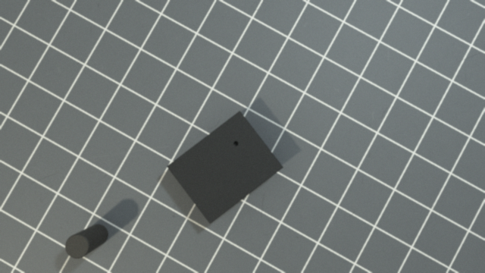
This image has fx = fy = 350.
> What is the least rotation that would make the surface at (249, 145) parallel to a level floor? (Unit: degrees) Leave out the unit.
0
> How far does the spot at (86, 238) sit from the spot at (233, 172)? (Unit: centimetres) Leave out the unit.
12.5
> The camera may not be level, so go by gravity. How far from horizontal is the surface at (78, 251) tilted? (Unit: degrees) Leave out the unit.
0
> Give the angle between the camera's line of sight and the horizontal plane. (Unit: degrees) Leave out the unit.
87
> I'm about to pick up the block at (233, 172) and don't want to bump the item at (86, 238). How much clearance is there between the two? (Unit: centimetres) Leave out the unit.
7.9
